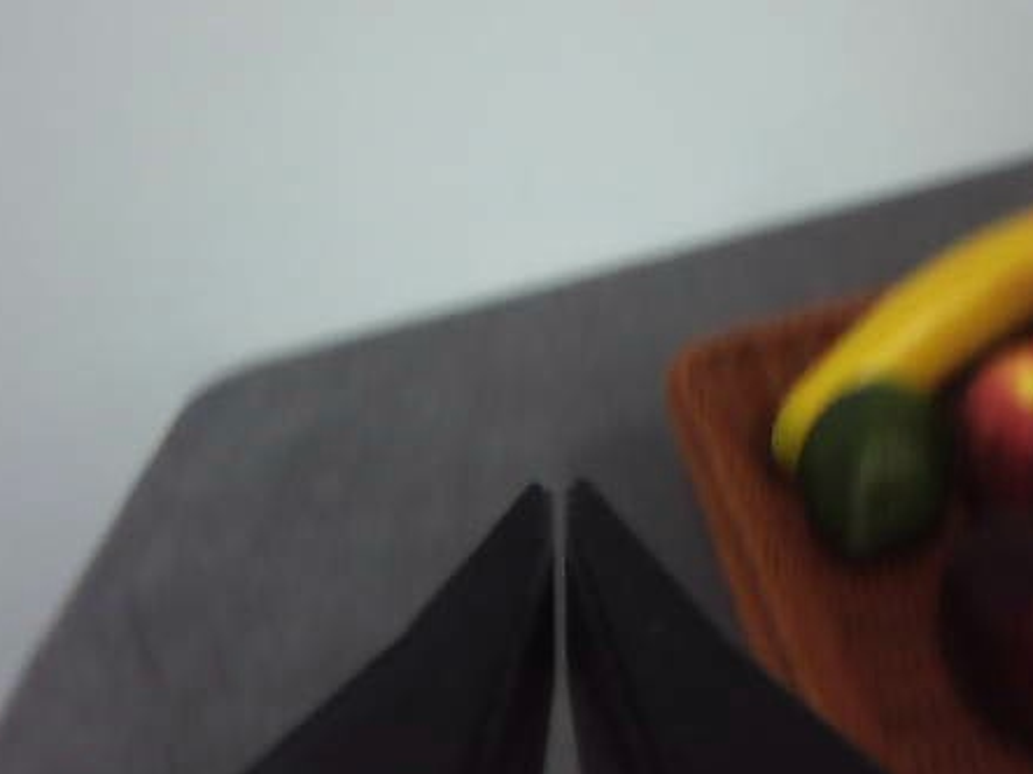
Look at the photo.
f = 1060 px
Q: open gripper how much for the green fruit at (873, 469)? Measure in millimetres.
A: 56 mm
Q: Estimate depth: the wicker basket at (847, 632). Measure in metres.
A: 0.377 m
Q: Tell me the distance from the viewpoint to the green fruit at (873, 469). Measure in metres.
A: 0.387 m
